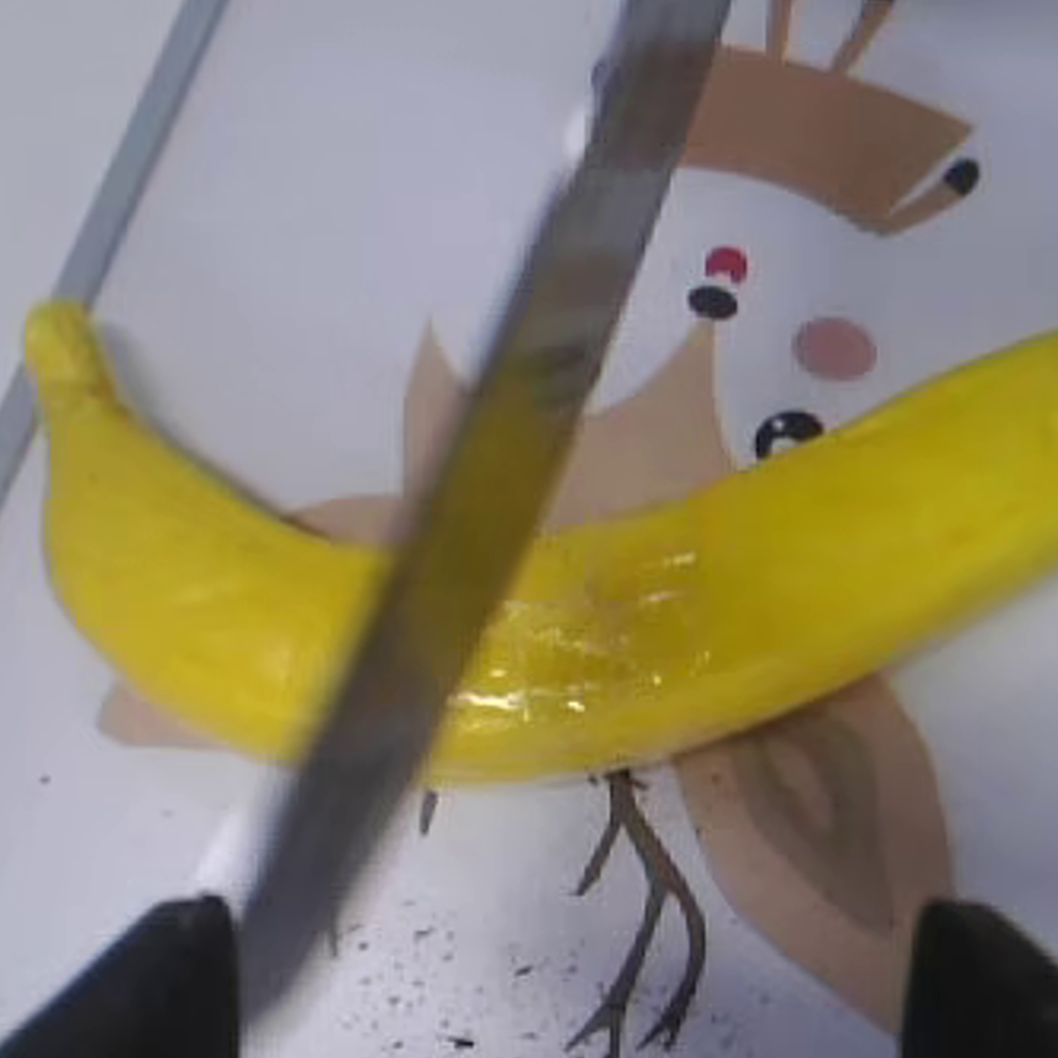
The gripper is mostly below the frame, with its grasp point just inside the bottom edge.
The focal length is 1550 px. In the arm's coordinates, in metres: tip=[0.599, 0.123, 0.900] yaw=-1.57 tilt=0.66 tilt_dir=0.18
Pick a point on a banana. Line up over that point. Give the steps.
Banana: pixel (671, 627)
Going straight down, the gripper lands at: (666, 1046)
Gap right in the image: about 0.004 m
Gap up in the image: about 0.055 m
Image right, in the arm's axes = (cos(yaw), sin(yaw)) = (cos(-1.57), sin(-1.57)) = (0.001, -1.000)
Image up, in the arm's axes = (-sin(yaw), cos(yaw)) = (1.000, 0.001)
Move = gap right * image right + gap up * image up = 0.004 * (0.001, -1.000) + 0.055 * (1.000, 0.001) = (0.055, -0.004) m
New position = tip + move = (0.599, 0.123) + (0.055, -0.004) = (0.654, 0.119) m
Length of the move = sqrt(0.055^2 + (-0.004)^2) = 0.055 m
Lined up before the move (within 0.02 m)? 0.055 >= 0.02, so no
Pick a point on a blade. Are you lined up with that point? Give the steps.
Blade: pixel (503, 462)
Going straight down, the gripper lands at: (666, 1046)
Gap right in the image: about -0.024 m
Gap up in the image: about 0.090 m
Image right, in the arm's axes = (cos(yaw), sin(yaw)) = (cos(-1.57), sin(-1.57)) = (0.001, -1.000)
Image up, in the arm's axes = (-sin(yaw), cos(yaw)) = (1.000, 0.001)
Move = gap right * image right + gap up * image up = -0.024 * (0.001, -1.000) + 0.090 * (1.000, 0.001) = (0.090, 0.024) m
New position = tip + move = (0.599, 0.123) + (0.090, 0.024) = (0.689, 0.147) m
Length of the move = sqrt(0.090^2 + 0.024^2) = 0.093 m
Lined up (within 0.02 m)? 0.093 >= 0.02, so no
